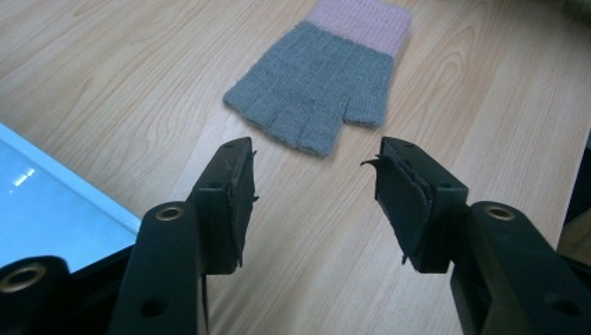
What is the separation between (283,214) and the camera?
0.204 metres

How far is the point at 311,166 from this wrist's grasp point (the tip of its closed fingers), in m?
0.110

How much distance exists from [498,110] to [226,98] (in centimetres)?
21.7

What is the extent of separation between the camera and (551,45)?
273 mm

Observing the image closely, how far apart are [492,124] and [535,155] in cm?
3.8

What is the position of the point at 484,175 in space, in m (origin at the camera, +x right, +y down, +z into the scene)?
(0.139, 0.005, 0.221)

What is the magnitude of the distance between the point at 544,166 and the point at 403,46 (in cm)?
14.6

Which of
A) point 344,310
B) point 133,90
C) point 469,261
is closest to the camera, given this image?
point 469,261

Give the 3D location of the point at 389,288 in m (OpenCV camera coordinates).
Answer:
(0.059, 0.075, 0.189)

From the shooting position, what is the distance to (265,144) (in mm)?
223

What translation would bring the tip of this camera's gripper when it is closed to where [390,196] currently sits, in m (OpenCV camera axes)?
(0.027, 0.014, -0.008)

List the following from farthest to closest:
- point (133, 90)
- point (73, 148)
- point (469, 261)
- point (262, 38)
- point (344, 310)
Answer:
point (262, 38)
point (133, 90)
point (73, 148)
point (344, 310)
point (469, 261)

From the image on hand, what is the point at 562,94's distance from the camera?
0.252 m

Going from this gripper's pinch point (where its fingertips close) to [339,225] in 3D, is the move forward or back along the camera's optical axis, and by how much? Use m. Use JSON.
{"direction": "forward", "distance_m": 0.095}

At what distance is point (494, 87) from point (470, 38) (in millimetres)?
54

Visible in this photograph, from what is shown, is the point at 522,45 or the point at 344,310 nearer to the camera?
the point at 344,310

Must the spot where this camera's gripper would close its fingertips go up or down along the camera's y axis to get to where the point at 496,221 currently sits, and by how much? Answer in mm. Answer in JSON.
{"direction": "down", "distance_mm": 17}

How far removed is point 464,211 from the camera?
7.6 centimetres

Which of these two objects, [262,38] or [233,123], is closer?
[233,123]

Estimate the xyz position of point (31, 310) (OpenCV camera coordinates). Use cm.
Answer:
(-4.4, 2.4, 5.1)

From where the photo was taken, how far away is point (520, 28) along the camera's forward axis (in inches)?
11.00

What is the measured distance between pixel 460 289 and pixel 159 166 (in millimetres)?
197

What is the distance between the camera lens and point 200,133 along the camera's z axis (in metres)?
0.224

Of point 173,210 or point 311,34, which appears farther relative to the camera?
point 311,34

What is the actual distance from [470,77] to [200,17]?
9.48 inches

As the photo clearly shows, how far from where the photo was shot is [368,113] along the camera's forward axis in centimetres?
22.9

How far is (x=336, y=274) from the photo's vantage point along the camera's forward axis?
0.625 feet
